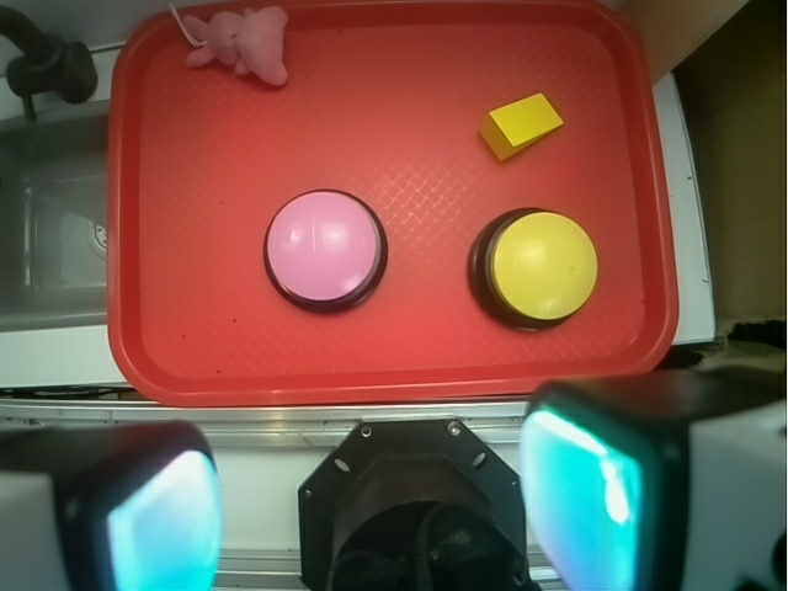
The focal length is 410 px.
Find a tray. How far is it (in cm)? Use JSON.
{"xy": [394, 371], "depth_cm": 31.3}
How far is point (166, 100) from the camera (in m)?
0.323
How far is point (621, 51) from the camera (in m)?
0.312
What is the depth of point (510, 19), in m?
0.322
